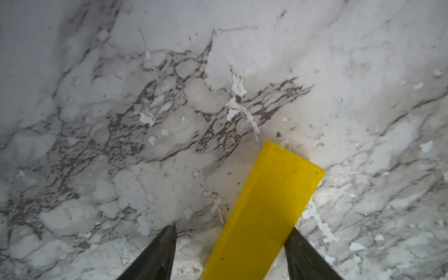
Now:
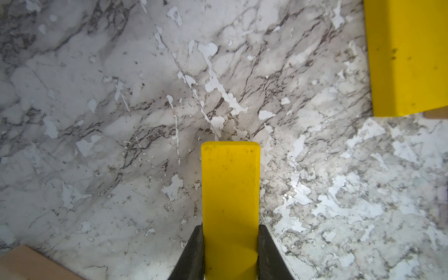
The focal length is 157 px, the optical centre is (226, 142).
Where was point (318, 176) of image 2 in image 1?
out of view
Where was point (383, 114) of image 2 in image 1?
out of view
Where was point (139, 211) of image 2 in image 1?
out of view
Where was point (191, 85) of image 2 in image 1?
hidden
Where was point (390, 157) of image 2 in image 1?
out of view
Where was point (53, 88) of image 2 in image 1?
[152, 193]
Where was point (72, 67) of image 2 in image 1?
[175, 177]
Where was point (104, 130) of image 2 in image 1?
[194, 236]
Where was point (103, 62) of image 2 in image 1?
[205, 178]
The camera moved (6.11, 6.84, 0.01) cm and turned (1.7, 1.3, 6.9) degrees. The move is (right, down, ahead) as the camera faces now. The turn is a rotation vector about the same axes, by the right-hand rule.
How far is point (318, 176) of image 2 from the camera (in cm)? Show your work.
Match in image 1: out of view, so can't triangulate
Depth ≈ 10.1 cm
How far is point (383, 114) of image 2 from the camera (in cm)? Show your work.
Match in image 1: out of view, so can't triangulate
Depth ≈ 8.7 cm
